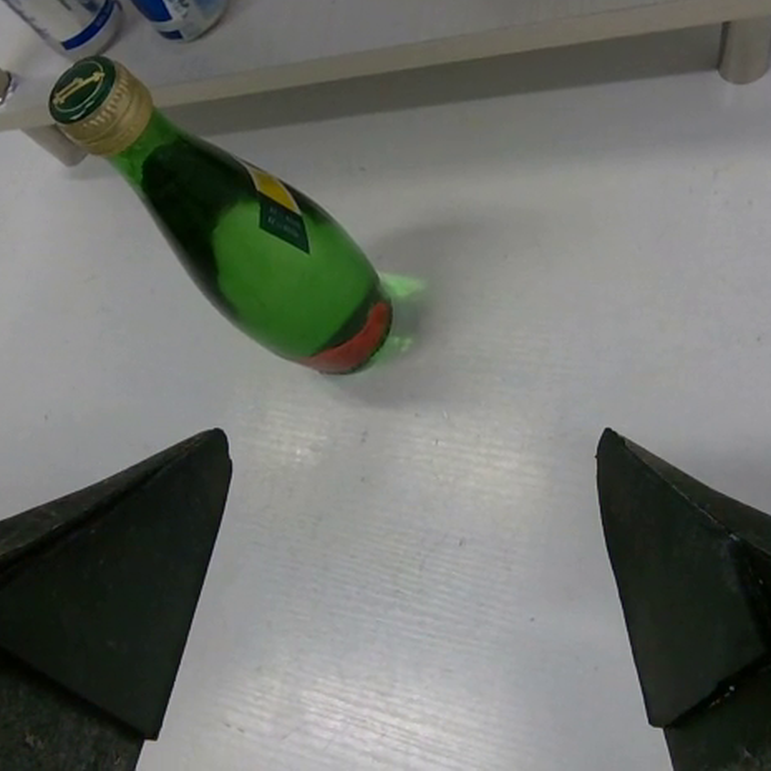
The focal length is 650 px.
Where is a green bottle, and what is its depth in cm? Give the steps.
Location: (262, 249)
Edges: (178, 256), (262, 171)
Apparent span = √((262 − 178)² + (256 − 171)²) = 120 px
True span ≈ 4.6 cm
Distance = focal length × true span / apparent span = 650 × 4.6 / 120 = 24.9 cm
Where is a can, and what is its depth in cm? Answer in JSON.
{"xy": [72, 9], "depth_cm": 38.3}
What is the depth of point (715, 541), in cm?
8.5
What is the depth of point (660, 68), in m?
0.349
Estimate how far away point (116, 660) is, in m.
0.100
